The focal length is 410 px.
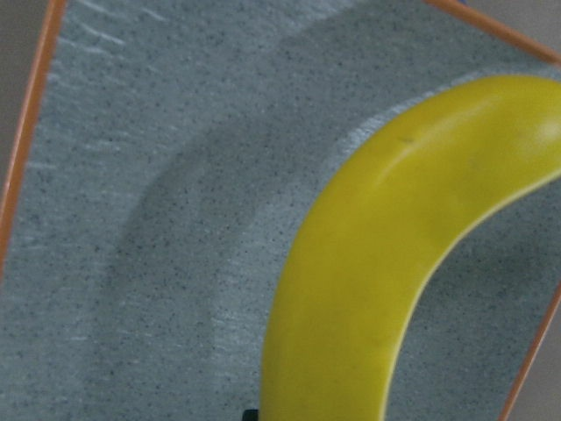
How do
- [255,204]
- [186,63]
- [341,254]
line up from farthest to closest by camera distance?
[255,204], [186,63], [341,254]

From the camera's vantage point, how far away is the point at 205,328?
195mm

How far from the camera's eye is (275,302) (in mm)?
126

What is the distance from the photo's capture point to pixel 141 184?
0.17 metres

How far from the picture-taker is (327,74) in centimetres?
18.1

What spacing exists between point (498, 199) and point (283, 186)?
91 millimetres

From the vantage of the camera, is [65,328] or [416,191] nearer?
[416,191]

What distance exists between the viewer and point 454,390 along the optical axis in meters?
0.24

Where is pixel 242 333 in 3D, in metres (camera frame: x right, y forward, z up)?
(-0.019, 0.201, -0.060)

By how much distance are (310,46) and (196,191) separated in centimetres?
8.1

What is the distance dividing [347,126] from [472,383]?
177 mm

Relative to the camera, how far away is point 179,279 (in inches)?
7.33

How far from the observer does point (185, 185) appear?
0.18 m

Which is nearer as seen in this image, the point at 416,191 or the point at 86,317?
the point at 416,191

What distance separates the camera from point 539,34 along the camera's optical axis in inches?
8.06

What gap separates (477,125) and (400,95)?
0.239ft

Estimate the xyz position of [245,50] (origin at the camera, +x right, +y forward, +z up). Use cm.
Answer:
(-1.4, 17.1, 6.8)

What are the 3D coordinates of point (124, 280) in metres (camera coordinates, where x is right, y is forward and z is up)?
(-0.069, 0.180, -0.030)

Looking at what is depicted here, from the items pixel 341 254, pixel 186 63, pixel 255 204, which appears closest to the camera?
pixel 341 254

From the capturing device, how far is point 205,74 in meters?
0.17

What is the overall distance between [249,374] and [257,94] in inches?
5.43

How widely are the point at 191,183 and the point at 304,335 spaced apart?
90mm

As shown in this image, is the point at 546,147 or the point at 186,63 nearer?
the point at 546,147
